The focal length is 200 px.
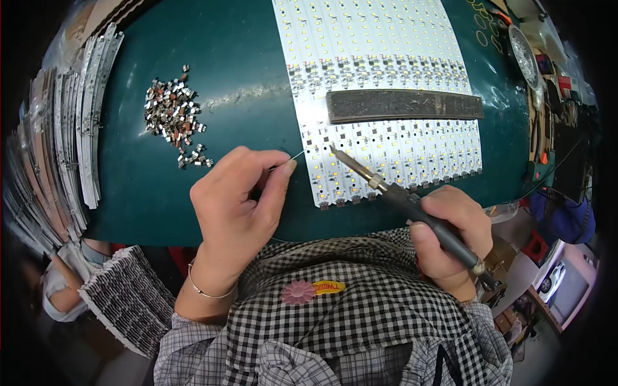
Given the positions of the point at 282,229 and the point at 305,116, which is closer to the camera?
the point at 305,116

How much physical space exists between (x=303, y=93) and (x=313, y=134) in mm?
44

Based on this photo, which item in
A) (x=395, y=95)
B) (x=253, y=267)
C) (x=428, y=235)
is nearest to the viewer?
(x=428, y=235)

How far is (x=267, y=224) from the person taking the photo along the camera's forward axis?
0.160m

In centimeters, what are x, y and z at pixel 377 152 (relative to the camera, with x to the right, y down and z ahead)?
(7.4, -3.8, 19.5)

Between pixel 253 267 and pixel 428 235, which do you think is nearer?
pixel 428 235

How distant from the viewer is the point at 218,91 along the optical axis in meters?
0.185

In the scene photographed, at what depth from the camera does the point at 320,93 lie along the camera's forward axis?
184 millimetres

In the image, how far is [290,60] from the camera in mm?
175

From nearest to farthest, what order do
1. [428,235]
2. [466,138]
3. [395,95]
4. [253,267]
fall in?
[428,235] → [395,95] → [466,138] → [253,267]

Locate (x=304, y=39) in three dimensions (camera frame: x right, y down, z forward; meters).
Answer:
(-0.002, -0.160, 0.166)

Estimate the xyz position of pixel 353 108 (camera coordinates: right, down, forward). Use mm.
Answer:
(44, -76, 171)

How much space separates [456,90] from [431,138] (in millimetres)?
85

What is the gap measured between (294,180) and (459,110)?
21.5 centimetres

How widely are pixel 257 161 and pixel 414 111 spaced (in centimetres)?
16.0

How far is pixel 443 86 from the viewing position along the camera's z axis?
6.85 inches

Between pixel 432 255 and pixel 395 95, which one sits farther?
pixel 395 95

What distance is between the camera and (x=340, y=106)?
0.171 metres

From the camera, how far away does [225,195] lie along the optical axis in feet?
0.426

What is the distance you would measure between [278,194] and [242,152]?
1.84 inches

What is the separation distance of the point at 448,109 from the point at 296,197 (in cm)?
20.5

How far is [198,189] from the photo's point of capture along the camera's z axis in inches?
5.30

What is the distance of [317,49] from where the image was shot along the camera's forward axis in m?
0.170
